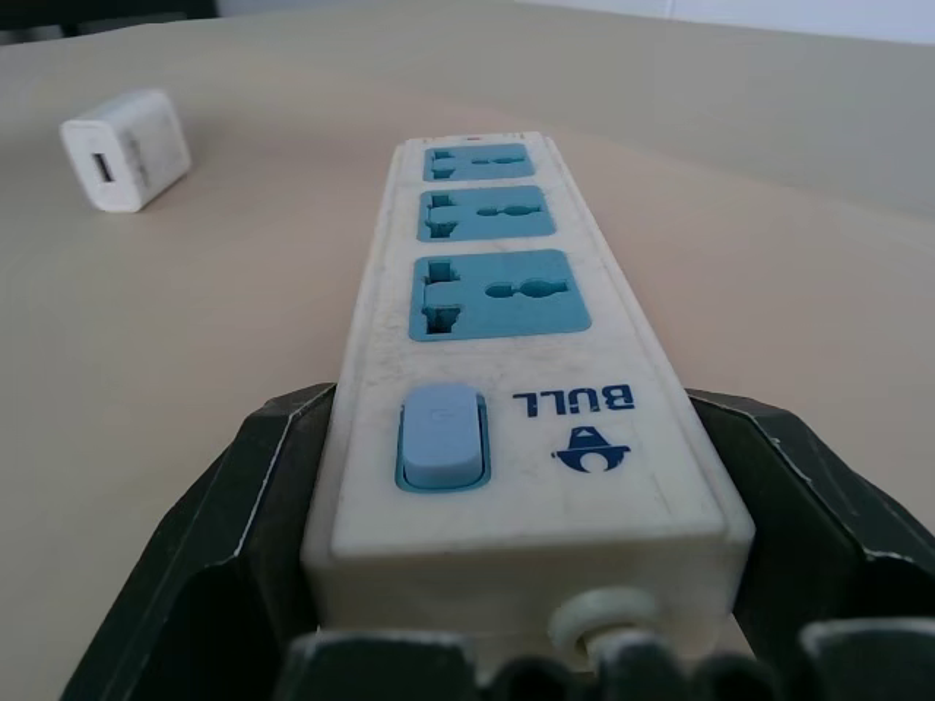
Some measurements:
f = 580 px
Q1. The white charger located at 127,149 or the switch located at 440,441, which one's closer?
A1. switch

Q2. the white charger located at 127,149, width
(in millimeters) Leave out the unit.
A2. 49

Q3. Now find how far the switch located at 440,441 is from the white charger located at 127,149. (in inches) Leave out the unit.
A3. 8.8

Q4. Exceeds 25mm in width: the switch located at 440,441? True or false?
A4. False

